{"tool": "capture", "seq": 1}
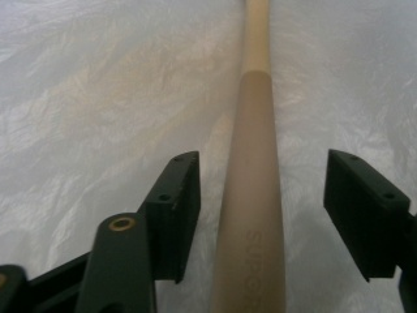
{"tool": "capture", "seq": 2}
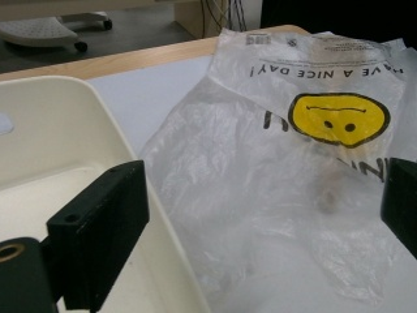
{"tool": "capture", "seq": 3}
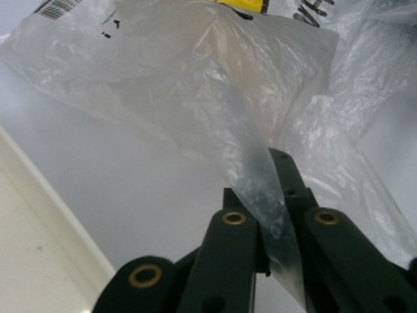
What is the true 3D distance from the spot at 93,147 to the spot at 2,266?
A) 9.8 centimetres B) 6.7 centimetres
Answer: A
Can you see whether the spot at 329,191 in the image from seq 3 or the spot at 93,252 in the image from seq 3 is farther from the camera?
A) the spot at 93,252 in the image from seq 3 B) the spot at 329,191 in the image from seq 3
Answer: B
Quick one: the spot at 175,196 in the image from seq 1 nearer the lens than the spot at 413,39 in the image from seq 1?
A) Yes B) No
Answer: A
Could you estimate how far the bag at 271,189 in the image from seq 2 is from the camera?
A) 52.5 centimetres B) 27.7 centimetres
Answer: B
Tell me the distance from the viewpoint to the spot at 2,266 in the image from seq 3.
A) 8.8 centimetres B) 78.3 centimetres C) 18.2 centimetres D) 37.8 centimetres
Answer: C
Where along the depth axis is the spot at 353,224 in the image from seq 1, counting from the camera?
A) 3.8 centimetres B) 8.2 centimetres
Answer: B
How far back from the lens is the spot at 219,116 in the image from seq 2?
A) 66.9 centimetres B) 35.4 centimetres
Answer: B
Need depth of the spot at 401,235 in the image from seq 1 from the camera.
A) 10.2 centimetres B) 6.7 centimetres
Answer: B
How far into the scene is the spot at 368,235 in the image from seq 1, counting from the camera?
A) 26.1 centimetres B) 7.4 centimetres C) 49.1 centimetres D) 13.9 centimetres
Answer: B
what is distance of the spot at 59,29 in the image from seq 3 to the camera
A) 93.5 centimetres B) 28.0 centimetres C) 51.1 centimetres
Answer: B
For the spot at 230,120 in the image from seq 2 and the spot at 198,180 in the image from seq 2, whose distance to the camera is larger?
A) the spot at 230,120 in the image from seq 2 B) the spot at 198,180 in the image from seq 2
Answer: A
